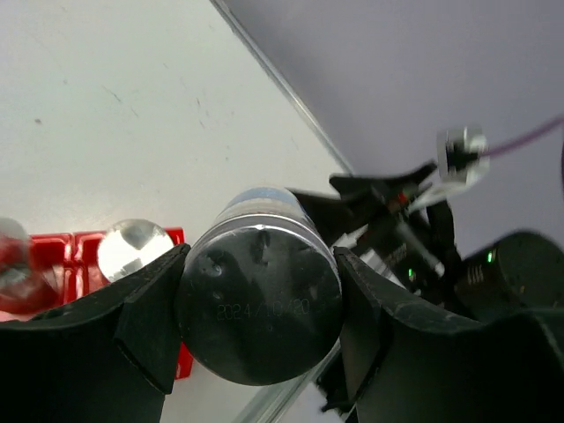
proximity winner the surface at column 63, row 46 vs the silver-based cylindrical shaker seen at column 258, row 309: silver-based cylindrical shaker seen at column 258, row 309
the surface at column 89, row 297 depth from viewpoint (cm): 8.8
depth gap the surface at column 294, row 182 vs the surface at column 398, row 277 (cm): 30.9
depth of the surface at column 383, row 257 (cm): 31.6
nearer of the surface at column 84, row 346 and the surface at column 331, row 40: surface at column 84, row 346
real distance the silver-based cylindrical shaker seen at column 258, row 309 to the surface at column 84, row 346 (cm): 5.4
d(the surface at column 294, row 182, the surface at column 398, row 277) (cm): 33.8
